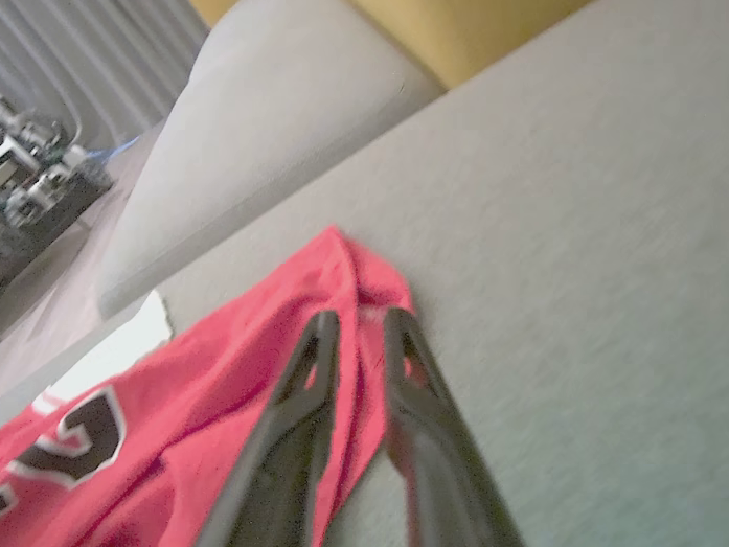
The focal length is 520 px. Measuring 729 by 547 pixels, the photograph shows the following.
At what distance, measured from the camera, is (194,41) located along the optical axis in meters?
3.028

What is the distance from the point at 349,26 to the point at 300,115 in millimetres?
292

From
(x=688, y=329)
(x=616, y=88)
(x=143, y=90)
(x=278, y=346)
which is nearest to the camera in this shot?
(x=688, y=329)

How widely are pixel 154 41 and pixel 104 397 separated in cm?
331.6

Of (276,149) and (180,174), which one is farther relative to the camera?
(180,174)

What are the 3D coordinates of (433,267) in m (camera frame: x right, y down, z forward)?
(0.035, -0.003, 0.266)

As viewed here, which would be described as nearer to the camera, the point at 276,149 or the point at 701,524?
the point at 701,524

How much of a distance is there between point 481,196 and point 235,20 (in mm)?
1771

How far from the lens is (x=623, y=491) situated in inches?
6.35

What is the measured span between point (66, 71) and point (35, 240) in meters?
1.242

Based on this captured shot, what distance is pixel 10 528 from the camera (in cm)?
22.7

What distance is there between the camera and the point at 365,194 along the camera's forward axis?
0.363m

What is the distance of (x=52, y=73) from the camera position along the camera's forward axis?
2.991m

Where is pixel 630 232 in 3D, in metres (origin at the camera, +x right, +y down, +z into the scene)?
(0.110, -0.017, 0.217)

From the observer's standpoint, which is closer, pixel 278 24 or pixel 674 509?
pixel 674 509

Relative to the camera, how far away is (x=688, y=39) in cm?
28.5

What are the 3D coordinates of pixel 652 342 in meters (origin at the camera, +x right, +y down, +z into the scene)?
(0.100, 0.024, 0.184)

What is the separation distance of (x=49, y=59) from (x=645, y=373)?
143.21 inches

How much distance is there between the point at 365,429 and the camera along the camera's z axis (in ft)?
0.710

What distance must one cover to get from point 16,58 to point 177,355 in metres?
3.561

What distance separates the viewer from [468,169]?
30.8 cm

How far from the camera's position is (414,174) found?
0.343m

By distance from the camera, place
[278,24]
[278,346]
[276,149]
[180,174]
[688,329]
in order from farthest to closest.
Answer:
[278,24], [180,174], [276,149], [278,346], [688,329]
